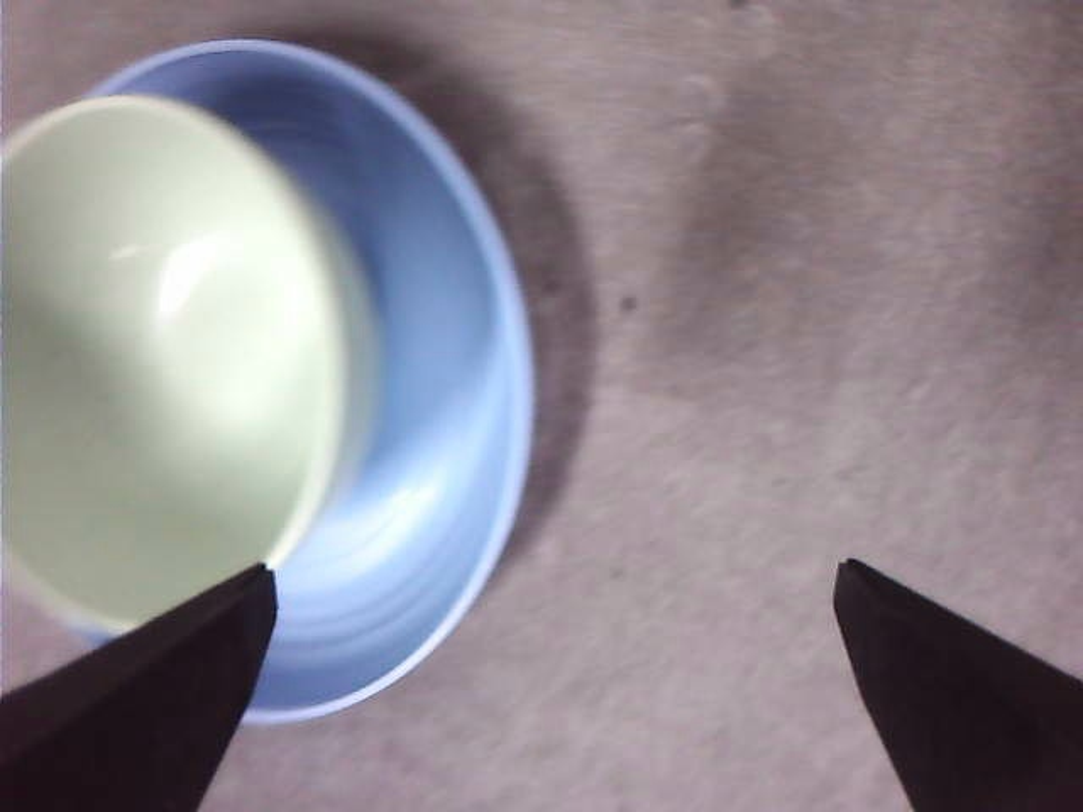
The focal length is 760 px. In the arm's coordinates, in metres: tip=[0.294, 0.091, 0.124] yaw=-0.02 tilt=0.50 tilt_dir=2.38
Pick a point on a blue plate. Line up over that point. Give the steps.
Blue plate: at (393, 570)
Going straight down, the gripper lands at: (688, 497)
Gap right in the image ≈ -0.090 m
Gap up in the image ≈ -0.029 m
Image right, in the arm's axes = (cos(yaw), sin(yaw)) = (cos(-0.02), sin(-0.02)) = (1.000, -0.020)
Image up, in the arm's axes = (-sin(yaw), cos(yaw)) = (0.020, 1.000)
Move = gap right * image right + gap up * image up = -0.090 * (1.000, -0.020) + (-0.029) * (0.020, 1.000) = (-0.091, -0.027) m
Goal = tip + move = (0.294, 0.091) + (-0.091, -0.027) = (0.203, 0.064) m
Distance to move = sqrt((-0.091)^2 + (-0.027)^2) = 0.095 m
Lined up before the move (within 0.02 m)? 0.095 >= 0.02, so no
